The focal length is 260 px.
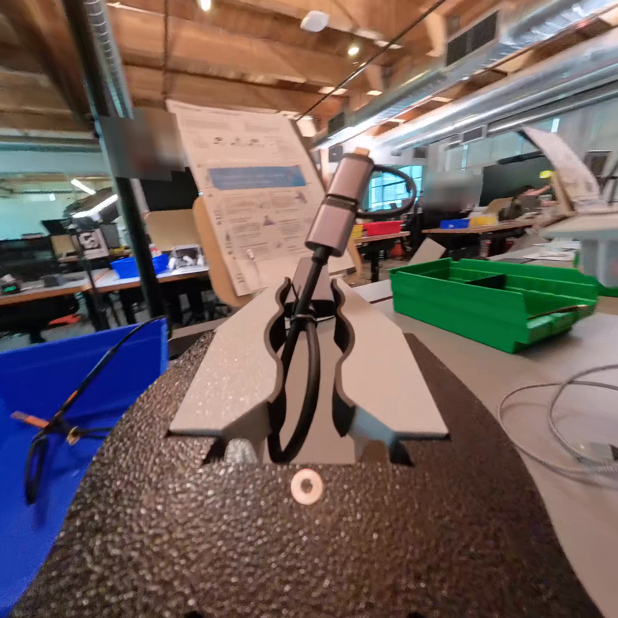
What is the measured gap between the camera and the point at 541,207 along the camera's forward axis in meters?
3.805

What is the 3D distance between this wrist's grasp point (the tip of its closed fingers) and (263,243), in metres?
0.399

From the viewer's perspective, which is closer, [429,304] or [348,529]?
[348,529]

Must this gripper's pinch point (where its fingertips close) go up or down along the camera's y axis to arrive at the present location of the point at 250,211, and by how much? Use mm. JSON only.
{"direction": "up", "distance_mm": 183}

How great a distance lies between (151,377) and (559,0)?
4.368 meters

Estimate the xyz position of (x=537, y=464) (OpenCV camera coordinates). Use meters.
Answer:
(0.205, 0.140, 0.233)

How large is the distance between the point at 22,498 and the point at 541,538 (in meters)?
0.392

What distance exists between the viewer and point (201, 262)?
1863 millimetres

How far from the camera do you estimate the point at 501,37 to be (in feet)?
8.867

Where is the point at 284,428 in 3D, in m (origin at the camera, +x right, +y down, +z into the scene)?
(-0.029, 0.139, 0.301)

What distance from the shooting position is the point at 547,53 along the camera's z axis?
4.249 metres

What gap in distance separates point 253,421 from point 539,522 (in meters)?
0.062

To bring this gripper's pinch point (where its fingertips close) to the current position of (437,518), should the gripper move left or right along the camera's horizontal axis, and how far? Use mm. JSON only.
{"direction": "right", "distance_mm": 23}

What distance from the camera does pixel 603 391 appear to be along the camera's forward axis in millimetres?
313

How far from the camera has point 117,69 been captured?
2859 millimetres

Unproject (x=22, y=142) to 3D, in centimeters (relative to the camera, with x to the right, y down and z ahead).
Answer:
(-523.4, -304.4, 472.9)

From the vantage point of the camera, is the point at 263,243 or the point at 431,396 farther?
the point at 263,243

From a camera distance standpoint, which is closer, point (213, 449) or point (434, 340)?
point (213, 449)

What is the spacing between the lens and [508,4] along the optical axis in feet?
8.711

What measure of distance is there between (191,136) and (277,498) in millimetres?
654

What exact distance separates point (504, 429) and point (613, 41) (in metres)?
6.304

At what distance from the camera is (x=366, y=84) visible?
4.614m

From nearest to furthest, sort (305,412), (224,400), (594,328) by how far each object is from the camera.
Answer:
(224,400) → (305,412) → (594,328)

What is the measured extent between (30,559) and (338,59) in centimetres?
590.9

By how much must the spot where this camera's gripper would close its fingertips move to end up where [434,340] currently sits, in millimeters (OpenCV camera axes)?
(228, 72, 320)

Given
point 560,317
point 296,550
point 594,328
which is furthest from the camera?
point 594,328

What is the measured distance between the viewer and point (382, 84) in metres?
4.697
